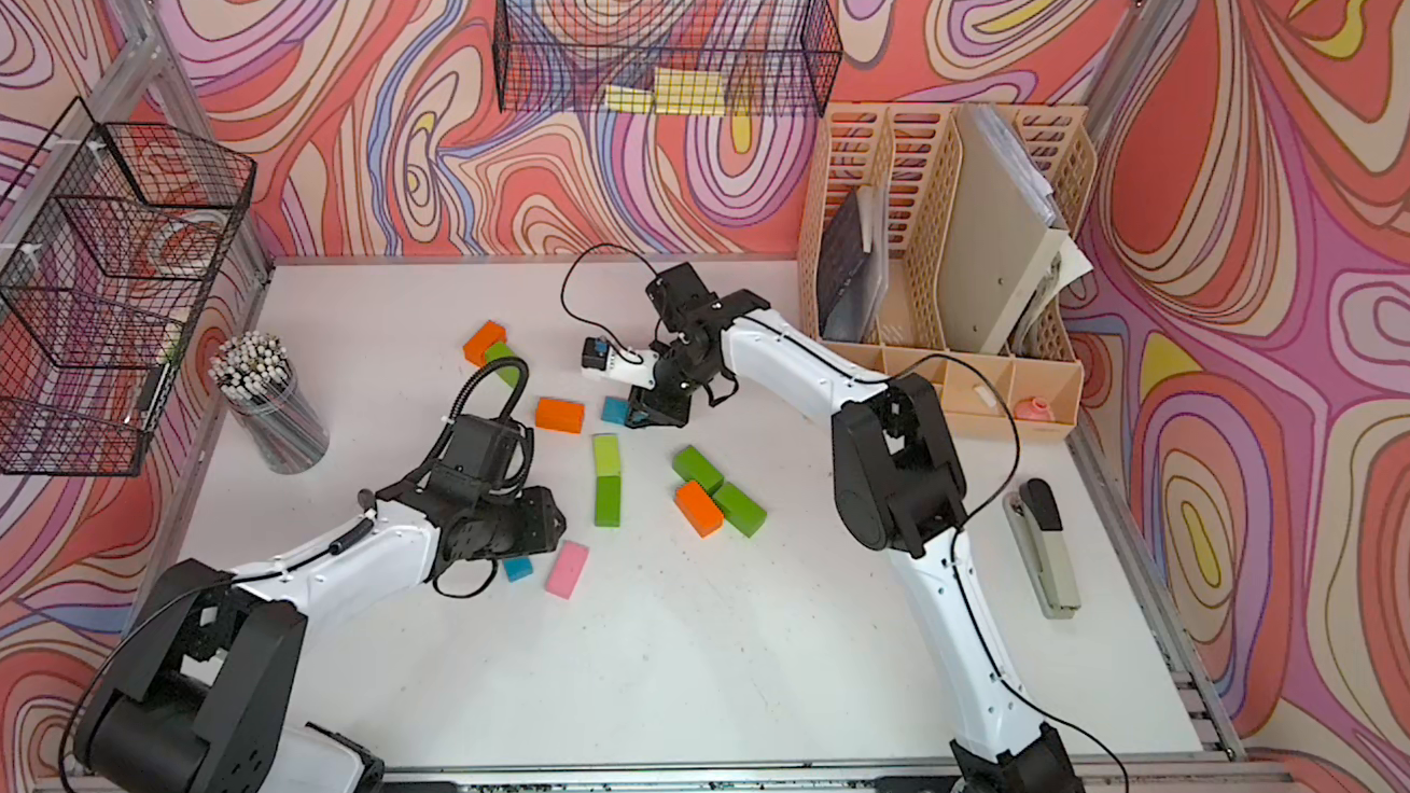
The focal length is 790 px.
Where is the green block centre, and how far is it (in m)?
(606, 492), 0.973 m
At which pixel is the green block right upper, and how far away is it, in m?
(690, 463), 0.988 m
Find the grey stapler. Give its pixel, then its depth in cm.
(1034, 512), 91.3 cm
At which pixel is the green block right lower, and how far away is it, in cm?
(744, 514), 94.0 cm
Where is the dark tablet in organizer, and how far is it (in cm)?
(852, 290), 106.3 cm
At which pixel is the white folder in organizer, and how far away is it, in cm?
(1006, 251), 88.3 cm
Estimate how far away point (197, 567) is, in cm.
48.2
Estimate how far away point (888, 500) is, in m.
0.638
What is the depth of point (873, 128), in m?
1.057
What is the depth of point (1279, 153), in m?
0.781
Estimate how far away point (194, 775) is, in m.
0.425
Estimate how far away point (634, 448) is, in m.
1.011
